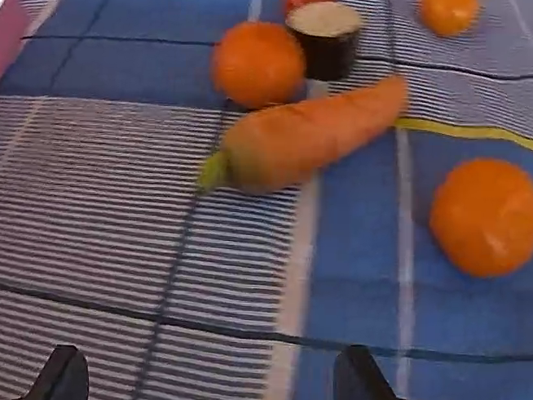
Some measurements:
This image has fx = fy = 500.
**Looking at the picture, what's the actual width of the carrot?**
Approximately 2.6 cm

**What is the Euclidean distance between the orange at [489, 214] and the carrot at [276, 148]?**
Approximately 7.5 cm

